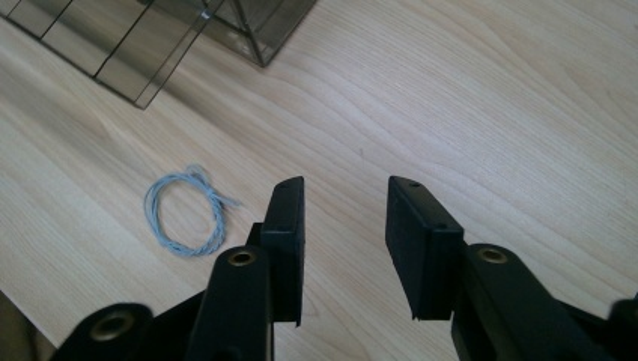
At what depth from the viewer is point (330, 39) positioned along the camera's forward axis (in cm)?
24.7

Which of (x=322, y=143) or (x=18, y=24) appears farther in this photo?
(x=18, y=24)

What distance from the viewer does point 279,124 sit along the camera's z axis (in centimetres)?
23.4

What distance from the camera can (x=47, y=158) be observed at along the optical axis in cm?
23.9

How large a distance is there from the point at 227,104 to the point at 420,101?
0.139m

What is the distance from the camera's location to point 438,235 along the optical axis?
7.2 centimetres

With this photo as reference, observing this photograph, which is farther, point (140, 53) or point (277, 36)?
point (277, 36)

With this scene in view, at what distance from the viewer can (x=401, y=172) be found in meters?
0.222

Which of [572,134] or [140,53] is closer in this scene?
[140,53]

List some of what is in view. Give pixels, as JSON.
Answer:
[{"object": "cord", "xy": [184, 209]}]

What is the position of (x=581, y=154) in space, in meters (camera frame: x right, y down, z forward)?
(0.177, -0.018, 0.219)

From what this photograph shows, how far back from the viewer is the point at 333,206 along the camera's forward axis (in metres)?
0.219

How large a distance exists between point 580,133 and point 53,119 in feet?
1.251

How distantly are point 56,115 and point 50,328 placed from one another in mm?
153

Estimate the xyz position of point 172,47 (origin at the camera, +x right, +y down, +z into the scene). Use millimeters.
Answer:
(-74, -67, 164)

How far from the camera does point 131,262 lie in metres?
0.218

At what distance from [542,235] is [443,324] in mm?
86

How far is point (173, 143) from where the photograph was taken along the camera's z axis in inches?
9.30
